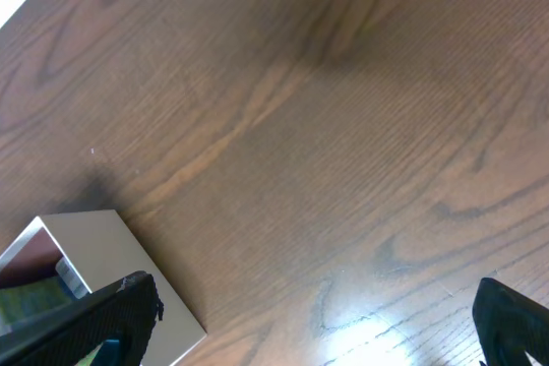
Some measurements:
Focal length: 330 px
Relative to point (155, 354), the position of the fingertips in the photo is higher.
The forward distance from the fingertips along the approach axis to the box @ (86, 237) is 20.8 centimeters.
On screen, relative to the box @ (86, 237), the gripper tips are lower.
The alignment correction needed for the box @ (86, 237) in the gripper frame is 23.1 centimeters to the left and 12.0 centimeters down.
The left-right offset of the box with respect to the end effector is 23.1 centimeters to the left.
